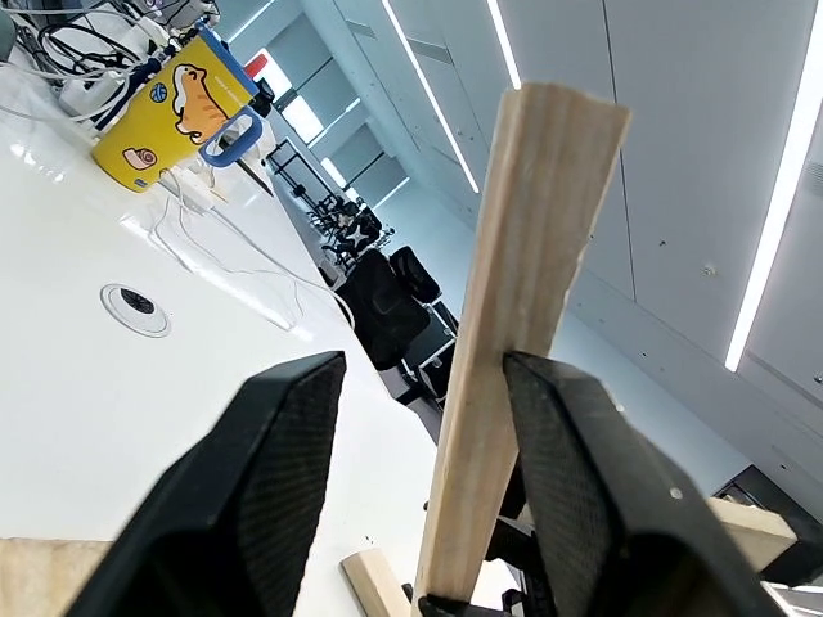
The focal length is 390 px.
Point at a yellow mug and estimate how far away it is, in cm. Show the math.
Location: (201, 90)
Opposite edges: (126, 186), (242, 71)
Size in the image = sqrt((242 - 126)^2 + (186 - 71)^2) = 163 px
Real size ≈ 20.3 cm
Depth = focal length * real size / size in the image = 390 * 20.3 / 163 = 48.6 cm
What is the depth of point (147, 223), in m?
0.472
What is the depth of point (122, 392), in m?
0.265
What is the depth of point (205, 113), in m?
0.479
